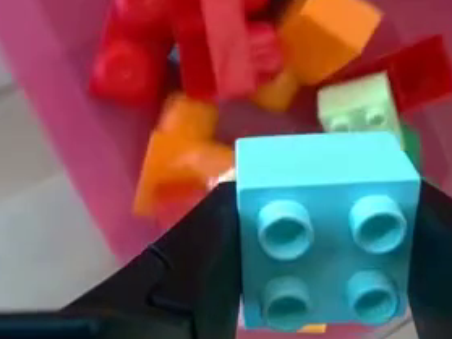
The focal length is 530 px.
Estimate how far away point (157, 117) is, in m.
0.27
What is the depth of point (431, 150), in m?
0.31
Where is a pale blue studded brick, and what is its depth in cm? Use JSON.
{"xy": [326, 185], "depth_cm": 8.9}
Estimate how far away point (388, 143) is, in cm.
10.2
